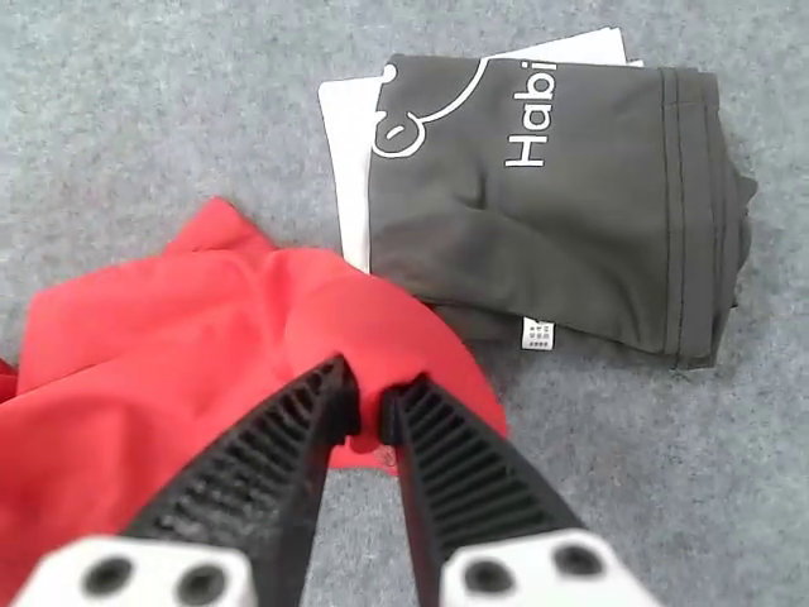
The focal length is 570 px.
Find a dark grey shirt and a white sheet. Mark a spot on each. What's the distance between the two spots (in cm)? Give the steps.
Dark grey shirt: pixel (556, 202), depth ≈ 27.7 cm
White sheet: pixel (341, 152), depth ≈ 30.8 cm
Difference in the image plane ≈ 11.1 cm
Depth difference = 30.8 − 27.7 = 3.1 cm
Straight-line distance = √(difference in the image plane² + depth difference²) = √(11.1² + 3.1²) = 11.5 cm
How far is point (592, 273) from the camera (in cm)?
26.1
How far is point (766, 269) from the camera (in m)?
0.295
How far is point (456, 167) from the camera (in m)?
0.287
